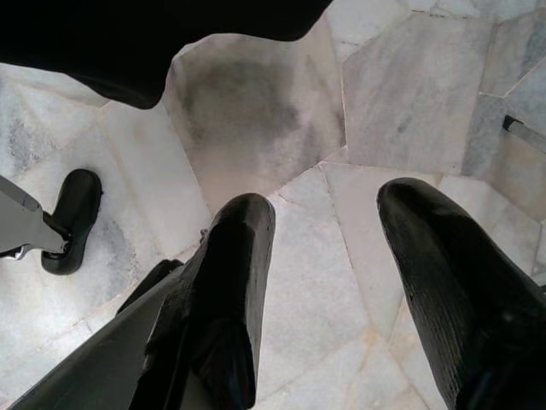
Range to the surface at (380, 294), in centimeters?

Roughly 67.8 cm from the viewpoint.

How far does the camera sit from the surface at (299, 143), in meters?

0.656 m from the camera.

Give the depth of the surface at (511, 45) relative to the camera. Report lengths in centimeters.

That's 68.9 cm.

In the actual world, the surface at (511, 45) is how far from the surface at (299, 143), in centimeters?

47.2 cm or so.

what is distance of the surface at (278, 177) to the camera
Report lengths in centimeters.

Estimated at 65.5 cm.

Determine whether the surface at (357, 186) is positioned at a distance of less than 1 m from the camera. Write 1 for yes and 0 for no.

1

